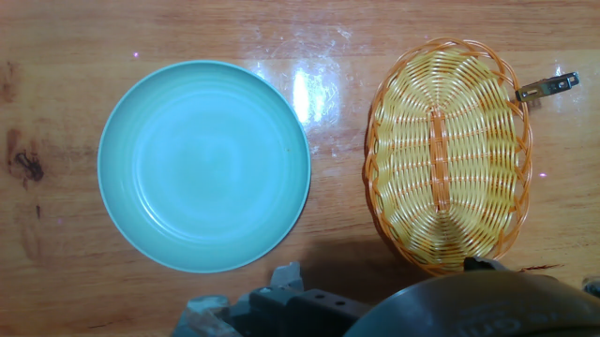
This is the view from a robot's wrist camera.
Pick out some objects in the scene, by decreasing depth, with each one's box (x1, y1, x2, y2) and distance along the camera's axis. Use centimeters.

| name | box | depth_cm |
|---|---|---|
| turquoise plate | [98, 61, 310, 272] | 42.0 |
| yellow wicker basket | [364, 38, 532, 275] | 41.5 |

